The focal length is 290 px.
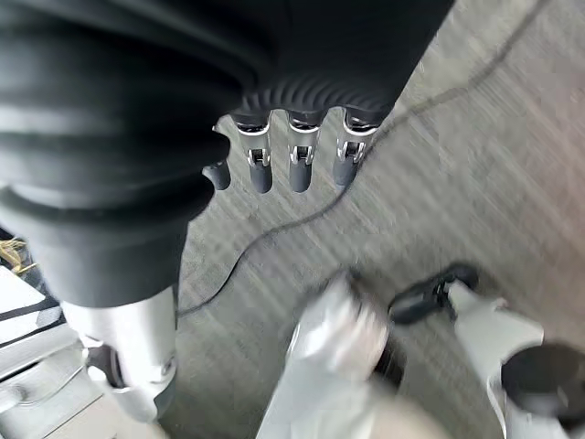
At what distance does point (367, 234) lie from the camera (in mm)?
658

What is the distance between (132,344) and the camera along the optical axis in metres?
0.073

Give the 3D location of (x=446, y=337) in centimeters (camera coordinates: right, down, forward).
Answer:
(37.7, 23.2, 65.3)

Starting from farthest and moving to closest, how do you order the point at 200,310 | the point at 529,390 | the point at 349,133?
the point at 200,310, the point at 529,390, the point at 349,133

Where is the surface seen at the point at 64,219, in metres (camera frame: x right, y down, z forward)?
(-0.043, -0.003, 0.057)

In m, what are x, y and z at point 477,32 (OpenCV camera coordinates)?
(0.392, -0.401, 0.567)

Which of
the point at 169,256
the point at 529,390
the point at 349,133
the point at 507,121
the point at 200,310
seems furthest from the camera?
the point at 200,310

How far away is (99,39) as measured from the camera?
0.044 metres

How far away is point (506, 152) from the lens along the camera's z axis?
23.08 inches

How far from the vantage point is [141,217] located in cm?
6.1

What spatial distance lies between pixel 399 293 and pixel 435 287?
8.1 centimetres

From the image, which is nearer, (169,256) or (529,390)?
(169,256)

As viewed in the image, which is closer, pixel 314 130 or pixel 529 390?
pixel 314 130

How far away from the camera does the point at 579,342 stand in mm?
602

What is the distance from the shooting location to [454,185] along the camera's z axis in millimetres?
611

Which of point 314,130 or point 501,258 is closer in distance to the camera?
point 314,130

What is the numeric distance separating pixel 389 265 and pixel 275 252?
268 mm

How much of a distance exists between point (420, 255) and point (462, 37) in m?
0.451

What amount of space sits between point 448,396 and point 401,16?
2.697 ft

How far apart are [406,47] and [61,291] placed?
0.346 ft

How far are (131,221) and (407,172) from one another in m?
0.656

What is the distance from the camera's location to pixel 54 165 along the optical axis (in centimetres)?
5.2

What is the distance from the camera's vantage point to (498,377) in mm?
352
